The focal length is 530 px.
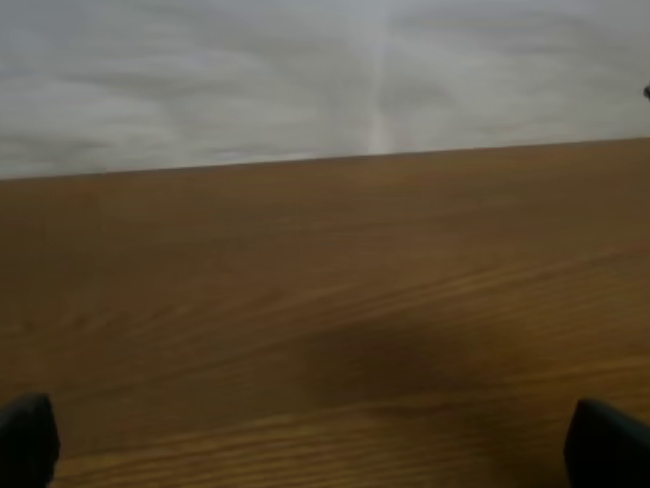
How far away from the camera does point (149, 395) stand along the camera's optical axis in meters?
0.327

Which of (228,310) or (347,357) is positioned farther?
(228,310)

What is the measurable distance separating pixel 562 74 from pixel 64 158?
24.79 inches

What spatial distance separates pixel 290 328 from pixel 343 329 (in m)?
0.038

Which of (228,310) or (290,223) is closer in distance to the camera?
(228,310)

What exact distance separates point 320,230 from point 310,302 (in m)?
0.116

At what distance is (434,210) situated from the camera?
0.565m

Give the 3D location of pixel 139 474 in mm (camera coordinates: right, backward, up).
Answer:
(-99, -281, -123)

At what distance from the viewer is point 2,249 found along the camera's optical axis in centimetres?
45.5

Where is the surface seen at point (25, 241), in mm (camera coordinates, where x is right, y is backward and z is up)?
(-273, -470, 2)

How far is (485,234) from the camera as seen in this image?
524 millimetres

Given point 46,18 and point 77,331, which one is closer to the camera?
point 77,331

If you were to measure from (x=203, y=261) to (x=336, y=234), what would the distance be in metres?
0.129

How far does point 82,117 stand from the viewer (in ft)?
1.853

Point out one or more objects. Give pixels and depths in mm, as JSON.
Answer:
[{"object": "pale wall", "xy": [203, 53], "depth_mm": 566}]

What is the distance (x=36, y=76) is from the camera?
1.731 ft

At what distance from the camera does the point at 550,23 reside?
66.1cm

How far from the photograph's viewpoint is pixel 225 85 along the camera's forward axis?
0.593 metres
